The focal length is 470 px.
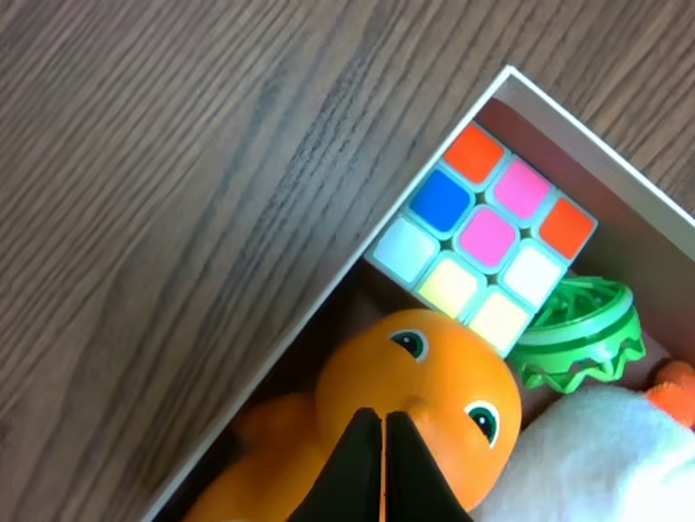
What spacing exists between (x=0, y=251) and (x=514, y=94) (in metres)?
0.205

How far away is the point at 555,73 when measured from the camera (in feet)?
0.673

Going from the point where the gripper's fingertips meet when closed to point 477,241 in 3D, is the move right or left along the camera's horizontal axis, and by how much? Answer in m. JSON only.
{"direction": "right", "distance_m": 0.036}

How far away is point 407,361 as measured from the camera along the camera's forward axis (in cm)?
12.7

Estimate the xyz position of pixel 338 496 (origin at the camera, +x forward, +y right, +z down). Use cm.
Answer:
(6.1, -0.1, 3.0)

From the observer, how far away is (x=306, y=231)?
203 millimetres

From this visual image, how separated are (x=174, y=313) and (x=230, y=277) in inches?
1.09

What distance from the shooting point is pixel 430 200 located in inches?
5.97

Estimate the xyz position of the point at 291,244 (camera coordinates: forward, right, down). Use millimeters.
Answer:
(203, -23, -7)

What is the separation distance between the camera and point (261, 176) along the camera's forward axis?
20.2 cm

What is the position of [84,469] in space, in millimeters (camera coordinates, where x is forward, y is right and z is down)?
(202, -108, 86)

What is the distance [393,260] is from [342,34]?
4.38 inches

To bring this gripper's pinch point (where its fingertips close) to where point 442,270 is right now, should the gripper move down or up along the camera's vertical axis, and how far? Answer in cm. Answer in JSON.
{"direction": "up", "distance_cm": 3.1}

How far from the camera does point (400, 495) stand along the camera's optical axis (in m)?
0.061

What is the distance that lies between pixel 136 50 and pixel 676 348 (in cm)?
26.2

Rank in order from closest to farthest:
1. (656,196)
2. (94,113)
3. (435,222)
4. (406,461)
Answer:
(406,461)
(656,196)
(435,222)
(94,113)

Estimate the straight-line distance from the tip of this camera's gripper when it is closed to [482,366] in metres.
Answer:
0.048

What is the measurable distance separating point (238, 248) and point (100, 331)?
0.215ft

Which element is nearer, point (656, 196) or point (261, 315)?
point (656, 196)

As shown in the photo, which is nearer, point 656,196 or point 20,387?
point 656,196

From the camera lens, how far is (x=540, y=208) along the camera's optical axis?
15.2cm

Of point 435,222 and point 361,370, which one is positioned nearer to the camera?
point 361,370

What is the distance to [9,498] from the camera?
0.660 feet

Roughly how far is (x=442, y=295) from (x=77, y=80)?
0.172 metres

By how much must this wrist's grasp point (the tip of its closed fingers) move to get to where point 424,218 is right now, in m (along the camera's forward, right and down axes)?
(0.057, 0.019, -0.048)

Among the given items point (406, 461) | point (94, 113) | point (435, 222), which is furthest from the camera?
point (94, 113)

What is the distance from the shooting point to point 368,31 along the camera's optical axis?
20.3 cm
